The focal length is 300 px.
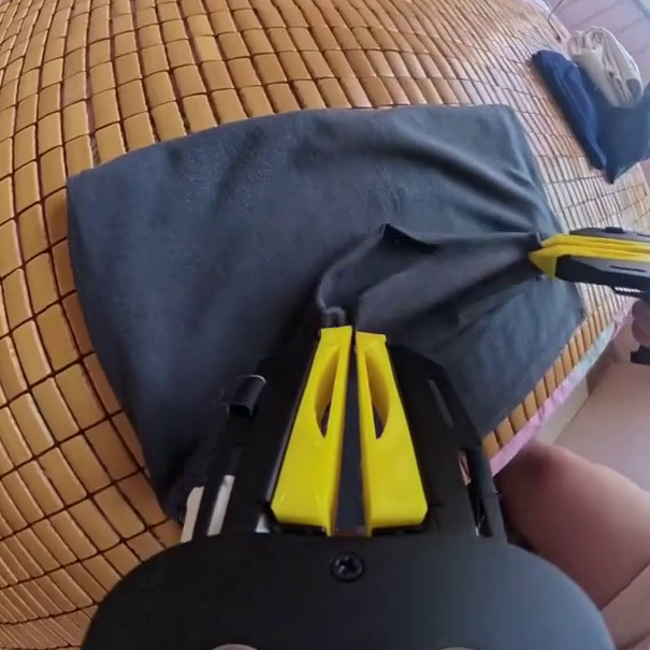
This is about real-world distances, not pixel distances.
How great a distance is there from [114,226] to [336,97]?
230 mm

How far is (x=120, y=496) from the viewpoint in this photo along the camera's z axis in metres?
0.174

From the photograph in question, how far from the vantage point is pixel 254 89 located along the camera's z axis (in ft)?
0.735

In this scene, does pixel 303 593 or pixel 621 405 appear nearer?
pixel 303 593

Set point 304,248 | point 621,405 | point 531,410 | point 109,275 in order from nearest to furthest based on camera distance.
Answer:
1. point 109,275
2. point 304,248
3. point 531,410
4. point 621,405

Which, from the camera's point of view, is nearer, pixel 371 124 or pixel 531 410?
pixel 371 124

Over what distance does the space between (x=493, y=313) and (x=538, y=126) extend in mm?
372

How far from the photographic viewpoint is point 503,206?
282 mm

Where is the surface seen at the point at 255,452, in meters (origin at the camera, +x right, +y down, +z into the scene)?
(-0.018, 0.032, 0.073)

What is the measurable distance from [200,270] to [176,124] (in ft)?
0.427

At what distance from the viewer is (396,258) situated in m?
0.240

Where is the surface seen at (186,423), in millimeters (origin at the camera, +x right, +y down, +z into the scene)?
(-93, 65, 186)

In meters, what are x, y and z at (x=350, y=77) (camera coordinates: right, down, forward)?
(0.019, -0.257, 0.254)

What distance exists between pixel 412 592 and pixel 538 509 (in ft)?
1.659

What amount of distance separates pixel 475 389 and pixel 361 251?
0.171 metres

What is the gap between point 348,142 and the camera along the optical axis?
0.227 metres

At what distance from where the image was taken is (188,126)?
8.06 inches

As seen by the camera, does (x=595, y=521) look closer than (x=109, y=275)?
No

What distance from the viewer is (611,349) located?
4.478ft

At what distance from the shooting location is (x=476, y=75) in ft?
1.020

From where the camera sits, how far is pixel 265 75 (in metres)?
0.228

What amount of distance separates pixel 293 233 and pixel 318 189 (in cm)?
4.4

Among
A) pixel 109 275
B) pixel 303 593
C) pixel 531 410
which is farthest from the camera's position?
pixel 531 410
